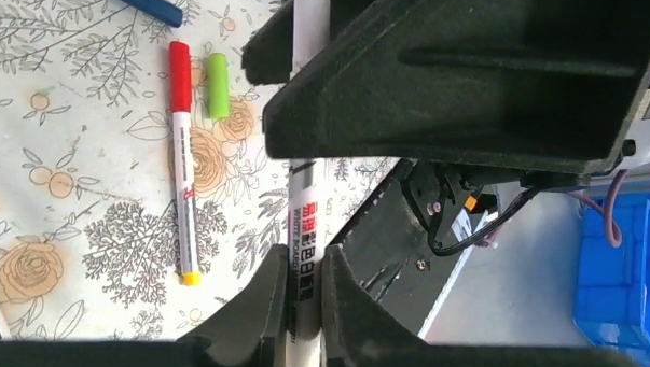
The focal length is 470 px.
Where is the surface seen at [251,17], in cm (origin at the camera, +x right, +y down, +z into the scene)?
(-5.1, -11.5, 32.3)

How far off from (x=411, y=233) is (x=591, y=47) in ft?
1.05

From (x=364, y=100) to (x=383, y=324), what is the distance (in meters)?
0.05

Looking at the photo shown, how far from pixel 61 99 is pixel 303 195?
0.17 metres

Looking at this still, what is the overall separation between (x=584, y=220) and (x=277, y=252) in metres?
0.72

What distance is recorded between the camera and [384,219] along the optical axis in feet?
1.29

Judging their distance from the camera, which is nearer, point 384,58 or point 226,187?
point 384,58

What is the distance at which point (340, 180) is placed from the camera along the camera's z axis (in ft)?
1.19

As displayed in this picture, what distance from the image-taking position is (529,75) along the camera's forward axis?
0.11m

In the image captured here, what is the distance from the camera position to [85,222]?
23.0 centimetres

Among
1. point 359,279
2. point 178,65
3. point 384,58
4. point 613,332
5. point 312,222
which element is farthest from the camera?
point 613,332

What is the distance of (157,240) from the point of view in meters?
0.26

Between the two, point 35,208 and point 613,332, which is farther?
point 613,332

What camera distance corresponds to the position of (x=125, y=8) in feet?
0.85

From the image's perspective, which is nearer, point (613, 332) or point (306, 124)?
point (306, 124)

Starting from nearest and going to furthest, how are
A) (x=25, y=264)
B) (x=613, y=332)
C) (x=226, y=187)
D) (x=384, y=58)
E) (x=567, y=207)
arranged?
(x=384, y=58)
(x=25, y=264)
(x=226, y=187)
(x=613, y=332)
(x=567, y=207)

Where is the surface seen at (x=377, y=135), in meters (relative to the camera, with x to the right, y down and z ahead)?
(0.012, -0.011, 0.110)

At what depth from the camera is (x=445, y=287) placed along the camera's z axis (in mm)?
440

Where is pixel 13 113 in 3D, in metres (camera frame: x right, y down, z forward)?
(-0.147, -0.033, 0.214)

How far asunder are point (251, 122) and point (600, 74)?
0.780 ft

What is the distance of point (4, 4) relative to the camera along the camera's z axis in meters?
0.22

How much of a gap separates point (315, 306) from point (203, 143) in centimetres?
18.6

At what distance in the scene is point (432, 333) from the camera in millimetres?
420
